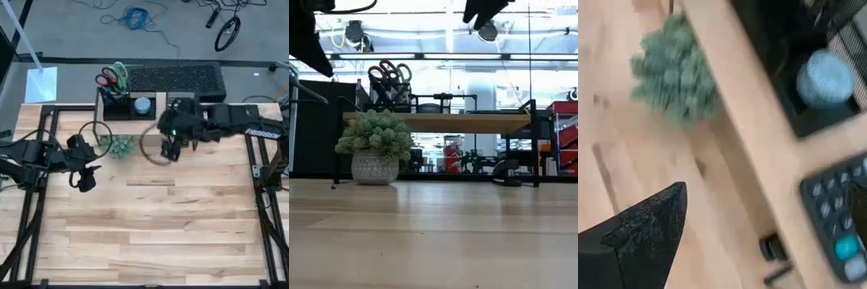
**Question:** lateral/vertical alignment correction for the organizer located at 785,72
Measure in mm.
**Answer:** Right by 40 mm, up by 28 mm.

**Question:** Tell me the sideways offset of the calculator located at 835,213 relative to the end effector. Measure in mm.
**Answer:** Right by 85 mm.

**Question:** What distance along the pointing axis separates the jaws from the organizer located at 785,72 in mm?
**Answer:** Around 222 mm.

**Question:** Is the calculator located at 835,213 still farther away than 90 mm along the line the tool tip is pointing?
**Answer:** Yes.

